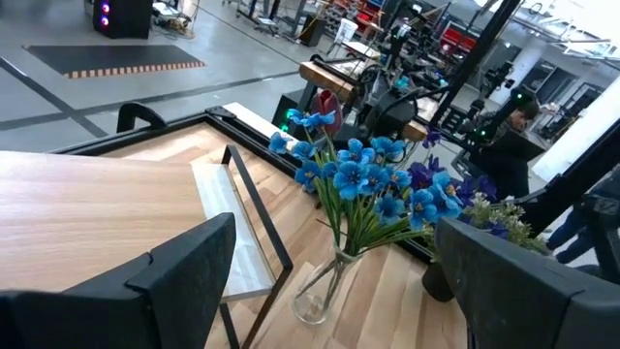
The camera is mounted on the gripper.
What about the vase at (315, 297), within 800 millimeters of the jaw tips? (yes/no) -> Yes
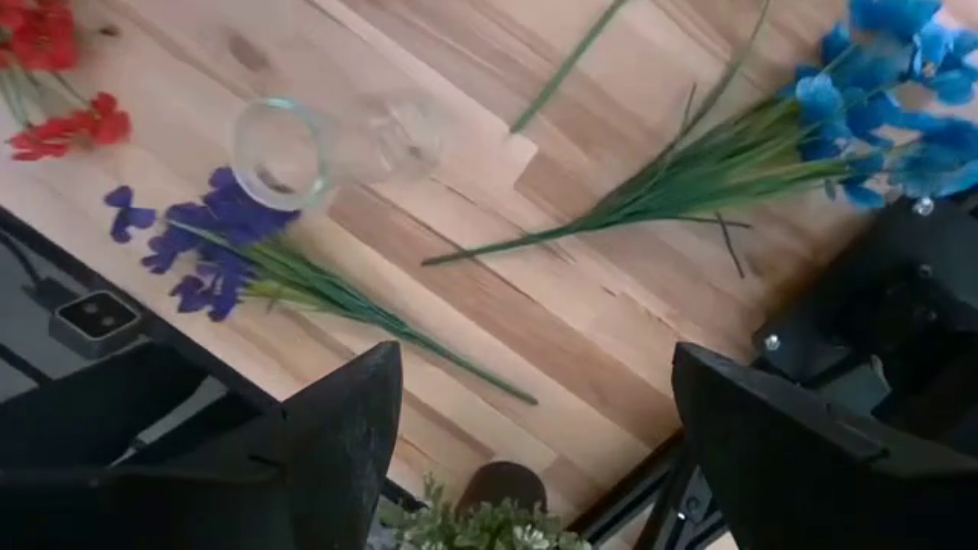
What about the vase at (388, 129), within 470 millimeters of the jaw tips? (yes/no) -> Yes
